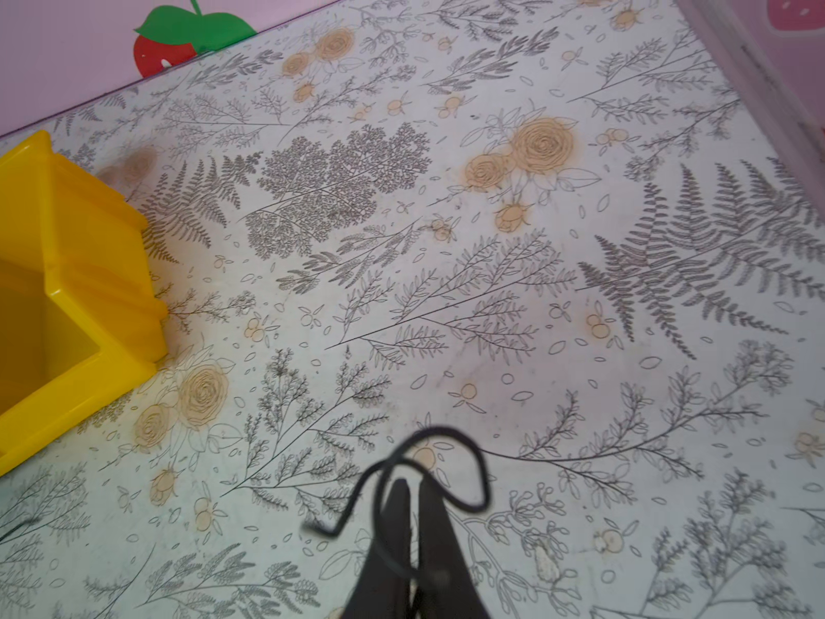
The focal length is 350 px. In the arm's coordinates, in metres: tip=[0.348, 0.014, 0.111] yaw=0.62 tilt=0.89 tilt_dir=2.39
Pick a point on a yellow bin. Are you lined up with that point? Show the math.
Yellow bin: pixel (9, 342)
Where the gripper would land if lowered straight down: (454, 478)
Offset right in the picture ≈ -0.321 m
Offset up in the picture ≈ 0.084 m
Picture right, in the arm's axes = (cos(yaw), sin(yaw)) = (cos(0.62), sin(0.62)) = (0.814, 0.581)
Picture up, in the arm's axes = (-sin(yaw), cos(yaw)) = (-0.581, 0.814)
Move = offset right · picture right + offset up · picture up = -0.321 · (0.814, 0.581) + 0.084 · (-0.581, 0.814) = (-0.310, -0.118) m
Target = tip + move = (0.348, 0.014) + (-0.310, -0.118) = (0.038, -0.104) m
Length of the move = √((-0.310)² + (-0.118)²) = 0.332 m
Lined up (within 0.02 m)? 0.332 ≥ 0.02, so no
